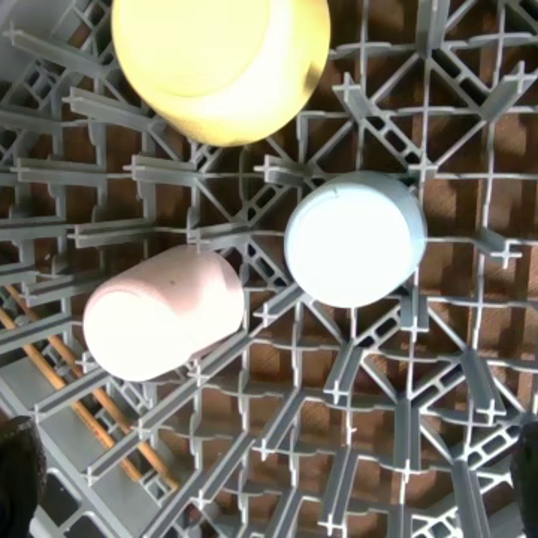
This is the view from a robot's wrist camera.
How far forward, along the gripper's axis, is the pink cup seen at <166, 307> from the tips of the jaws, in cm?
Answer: About 14.9cm, forward only.
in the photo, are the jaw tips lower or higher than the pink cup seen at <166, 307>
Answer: The jaw tips are lower in the photo.
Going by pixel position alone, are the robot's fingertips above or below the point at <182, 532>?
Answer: In the shot, the robot's fingertips are above the point at <182, 532>.
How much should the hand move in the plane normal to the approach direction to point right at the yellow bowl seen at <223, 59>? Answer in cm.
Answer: Shift 2.4cm to the left and 6.6cm up.
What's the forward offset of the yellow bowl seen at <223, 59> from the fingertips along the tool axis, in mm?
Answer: 186mm forward.
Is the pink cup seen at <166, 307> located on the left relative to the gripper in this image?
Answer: yes
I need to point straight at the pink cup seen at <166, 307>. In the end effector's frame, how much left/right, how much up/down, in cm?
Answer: Go 5.5cm to the left and 5.2cm down.
